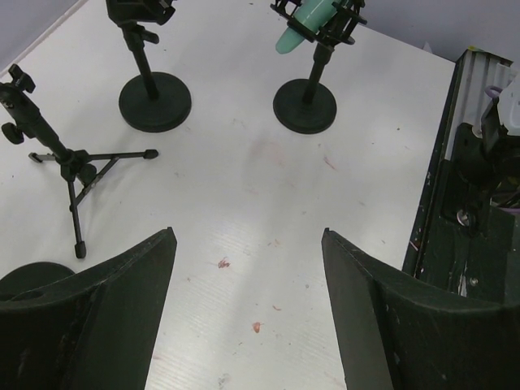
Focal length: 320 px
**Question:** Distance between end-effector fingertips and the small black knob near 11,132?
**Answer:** approximately 0.301 meters

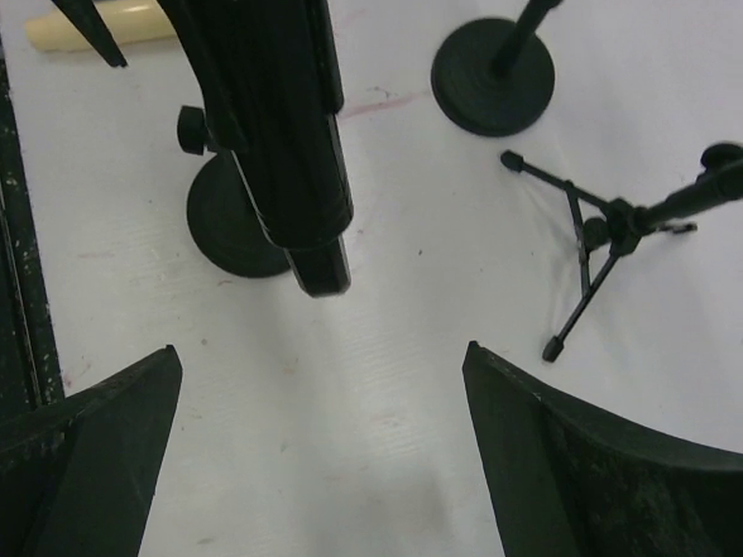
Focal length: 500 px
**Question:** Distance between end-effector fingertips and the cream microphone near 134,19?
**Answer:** approximately 0.395 meters

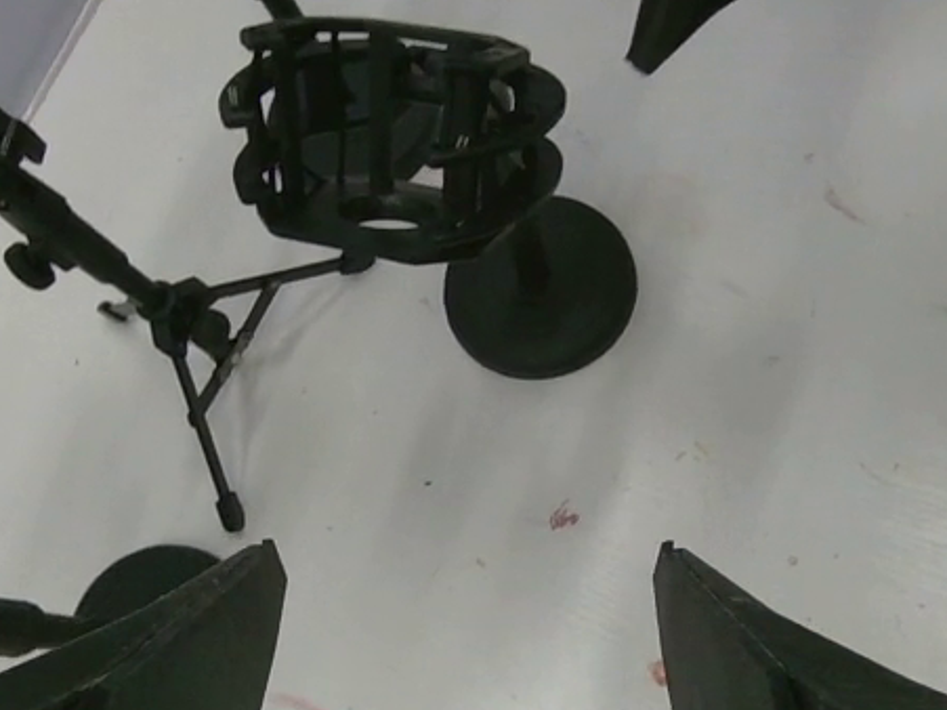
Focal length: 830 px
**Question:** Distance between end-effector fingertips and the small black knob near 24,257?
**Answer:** approximately 0.302 meters

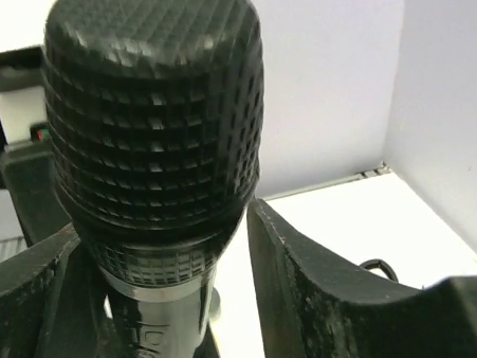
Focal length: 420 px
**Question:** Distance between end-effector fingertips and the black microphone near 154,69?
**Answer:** approximately 0.088 meters

